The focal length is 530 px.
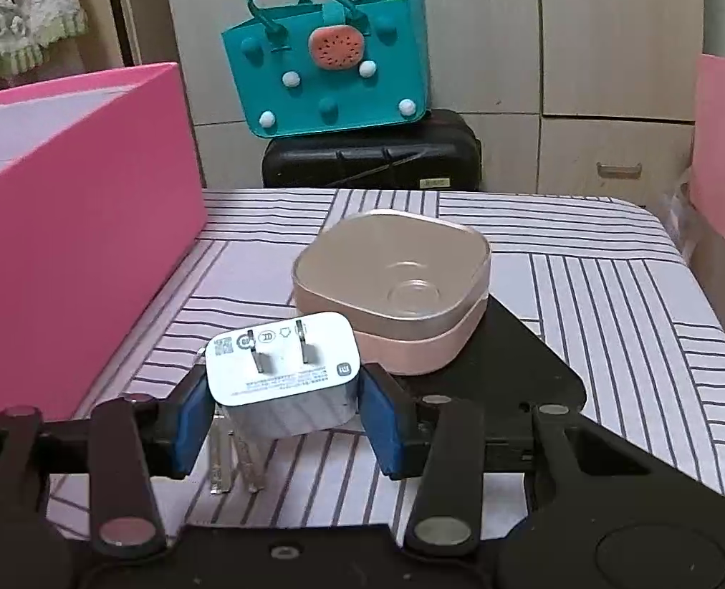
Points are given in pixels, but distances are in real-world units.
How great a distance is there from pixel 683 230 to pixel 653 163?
164 mm

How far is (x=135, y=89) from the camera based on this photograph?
24.3 cm

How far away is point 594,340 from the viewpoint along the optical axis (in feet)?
0.793

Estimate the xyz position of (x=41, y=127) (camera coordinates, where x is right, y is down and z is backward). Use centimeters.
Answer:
(-23.1, -12.1, -32.5)

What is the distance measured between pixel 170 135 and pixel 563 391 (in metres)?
0.248

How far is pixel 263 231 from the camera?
0.344 meters

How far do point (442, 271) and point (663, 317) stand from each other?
13.7cm

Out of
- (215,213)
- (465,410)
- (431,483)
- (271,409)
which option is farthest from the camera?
(215,213)

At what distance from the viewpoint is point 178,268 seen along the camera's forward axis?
31.2 centimetres

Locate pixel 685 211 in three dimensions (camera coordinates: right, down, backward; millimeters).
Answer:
(648, -150, -915)

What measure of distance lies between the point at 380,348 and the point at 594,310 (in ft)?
0.431

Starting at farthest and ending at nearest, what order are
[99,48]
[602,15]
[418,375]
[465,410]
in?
[99,48]
[602,15]
[418,375]
[465,410]

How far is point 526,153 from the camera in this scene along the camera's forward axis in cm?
102.2

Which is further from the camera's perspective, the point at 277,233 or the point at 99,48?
the point at 99,48

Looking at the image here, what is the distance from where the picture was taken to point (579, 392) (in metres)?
0.195

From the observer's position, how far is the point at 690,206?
904mm

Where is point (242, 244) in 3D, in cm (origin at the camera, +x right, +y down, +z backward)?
(-7.5, -3.1, -33.1)

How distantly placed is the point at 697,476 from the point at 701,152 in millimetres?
783

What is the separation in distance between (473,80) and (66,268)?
91.0 centimetres

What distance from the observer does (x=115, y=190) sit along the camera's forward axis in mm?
238

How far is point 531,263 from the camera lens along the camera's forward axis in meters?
0.298

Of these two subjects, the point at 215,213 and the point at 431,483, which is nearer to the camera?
the point at 431,483
